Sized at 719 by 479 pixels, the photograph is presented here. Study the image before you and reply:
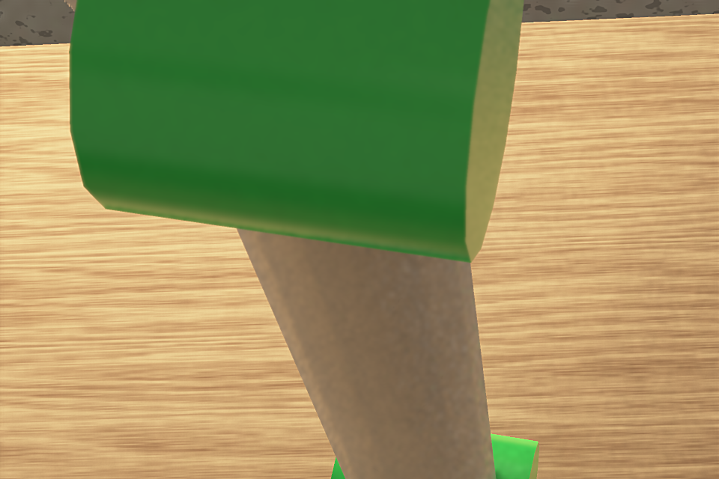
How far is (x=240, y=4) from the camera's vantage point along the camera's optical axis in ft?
0.864

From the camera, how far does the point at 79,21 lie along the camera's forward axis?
26.8cm

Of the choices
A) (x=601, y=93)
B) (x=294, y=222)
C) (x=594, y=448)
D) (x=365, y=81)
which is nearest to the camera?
(x=365, y=81)

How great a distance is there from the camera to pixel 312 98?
26.2 centimetres

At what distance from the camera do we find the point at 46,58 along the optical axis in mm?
918

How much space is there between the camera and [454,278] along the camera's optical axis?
356mm

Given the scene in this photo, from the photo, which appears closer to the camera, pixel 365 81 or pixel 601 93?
pixel 365 81

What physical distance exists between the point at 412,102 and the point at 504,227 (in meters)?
0.588

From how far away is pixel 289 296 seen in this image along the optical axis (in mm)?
341

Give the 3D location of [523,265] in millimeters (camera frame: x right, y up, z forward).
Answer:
(82, -13, 832)

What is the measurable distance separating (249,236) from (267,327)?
506 millimetres

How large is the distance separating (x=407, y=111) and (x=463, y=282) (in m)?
0.114

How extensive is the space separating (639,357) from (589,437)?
4.8 centimetres

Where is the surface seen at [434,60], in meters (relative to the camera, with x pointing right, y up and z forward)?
(0.012, 0.027, 0.258)

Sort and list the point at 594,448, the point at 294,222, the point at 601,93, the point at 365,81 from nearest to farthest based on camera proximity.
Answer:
the point at 365,81, the point at 294,222, the point at 594,448, the point at 601,93

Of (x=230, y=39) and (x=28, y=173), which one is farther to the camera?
(x=28, y=173)

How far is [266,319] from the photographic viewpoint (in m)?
0.829

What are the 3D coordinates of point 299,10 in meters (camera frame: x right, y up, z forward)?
(-0.009, 0.036, 0.262)

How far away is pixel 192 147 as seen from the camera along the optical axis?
0.270 meters

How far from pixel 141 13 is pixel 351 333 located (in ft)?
0.352

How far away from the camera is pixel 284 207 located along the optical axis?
0.276 meters

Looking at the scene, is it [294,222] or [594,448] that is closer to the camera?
[294,222]
